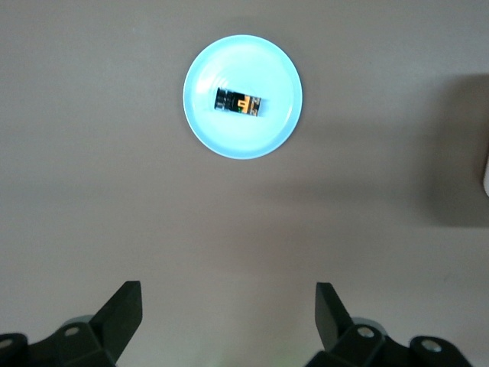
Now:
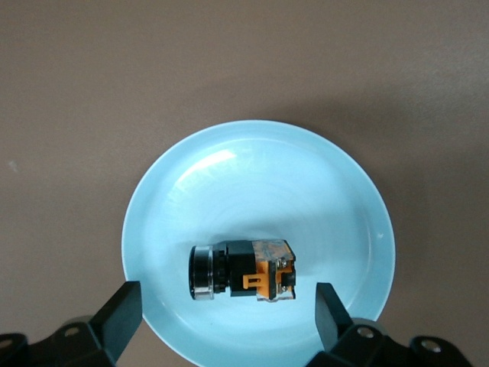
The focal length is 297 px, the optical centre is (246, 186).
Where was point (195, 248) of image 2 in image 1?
[219, 88]
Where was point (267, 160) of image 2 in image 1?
[258, 57]
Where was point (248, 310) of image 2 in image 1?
[234, 127]
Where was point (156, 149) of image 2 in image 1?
[208, 41]
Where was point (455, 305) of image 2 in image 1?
[322, 143]
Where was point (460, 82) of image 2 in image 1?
[344, 44]
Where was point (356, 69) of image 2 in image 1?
[304, 26]
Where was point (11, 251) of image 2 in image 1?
[121, 76]
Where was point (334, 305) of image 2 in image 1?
on the gripper
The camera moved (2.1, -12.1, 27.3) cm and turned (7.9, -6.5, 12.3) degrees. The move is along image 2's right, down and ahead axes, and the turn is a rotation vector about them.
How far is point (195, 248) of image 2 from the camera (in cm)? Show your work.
Match in image 1: (219, 88)
Lens distortion: small
With the camera's turn undone = (219, 88) rotated by (-7.9, 6.5, -12.3) degrees = (238, 136)
Shift in y = 136 - 248 = -112 px
Pixels from centre = 136 - 186 = -50 px
Depth = (focal length · move down - pixels from centre · move ahead) / shift = (297 · (-12.1) - (-50) · 27.3) / (-112) = (-3593.7 - (-1365)) / (-112) = -2228.7 / (-112) = 19.9 cm
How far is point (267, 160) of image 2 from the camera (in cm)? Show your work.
Match in image 1: (258, 57)
Lens distortion: small
With the camera's turn undone = (258, 57) rotated by (-7.9, 6.5, -12.3) degrees = (268, 99)
Shift in y = 99 - 160 = -61 px
Pixels from centre = 99 - 186 = -87 px
Depth = (focal length · move down - pixels from centre · move ahead) / shift = (297 · (-12.1) - (-87) · 27.3) / (-61) = (-3593.7 - (-2375.1)) / (-61) = -1218.6 / (-61) = 20.0 cm
